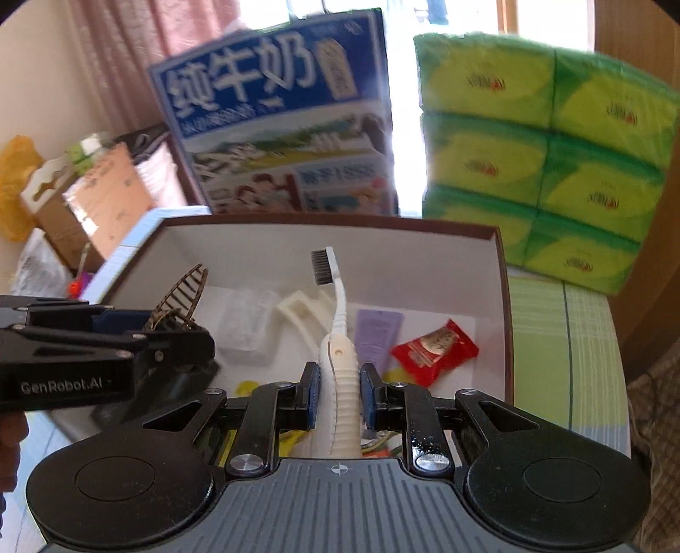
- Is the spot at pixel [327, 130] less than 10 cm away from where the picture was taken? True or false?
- False
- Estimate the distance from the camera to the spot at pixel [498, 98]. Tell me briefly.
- Around 21.7 cm.
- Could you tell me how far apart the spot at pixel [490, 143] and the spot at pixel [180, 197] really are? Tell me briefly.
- I get 153.7 cm.
